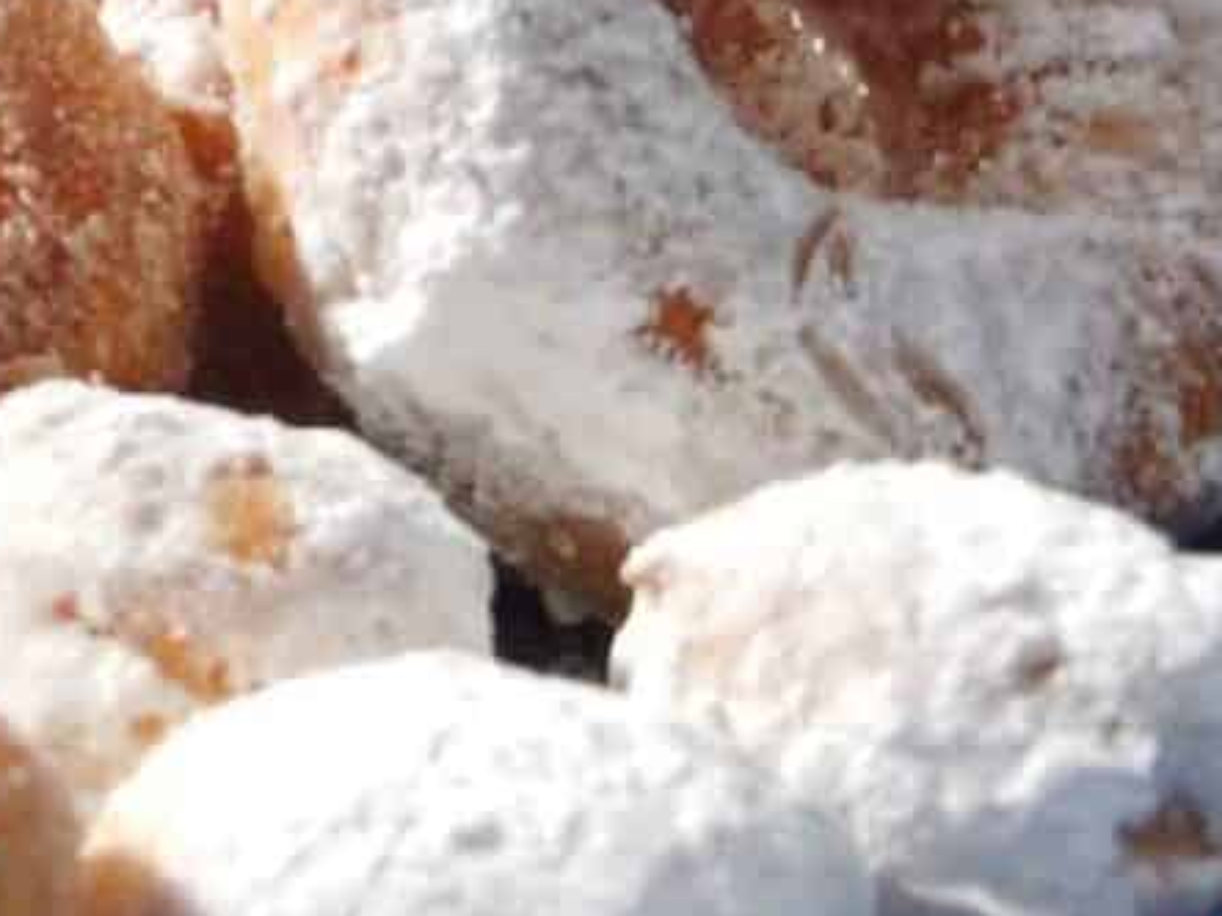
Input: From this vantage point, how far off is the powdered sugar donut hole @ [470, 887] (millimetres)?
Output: Close to 253 millimetres.
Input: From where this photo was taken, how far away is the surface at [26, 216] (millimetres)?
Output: Roughly 309 millimetres from the viewpoint.
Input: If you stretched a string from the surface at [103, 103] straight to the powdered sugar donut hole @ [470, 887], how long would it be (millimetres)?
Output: 76 millimetres
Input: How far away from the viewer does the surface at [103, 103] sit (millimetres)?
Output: It's roughly 317 millimetres from the lens.
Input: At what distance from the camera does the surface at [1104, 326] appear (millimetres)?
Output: 314 millimetres.
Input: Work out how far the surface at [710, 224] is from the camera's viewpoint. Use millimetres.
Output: Roughly 306 millimetres from the viewpoint.
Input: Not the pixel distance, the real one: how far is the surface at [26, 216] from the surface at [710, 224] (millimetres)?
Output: roughly 41 millimetres
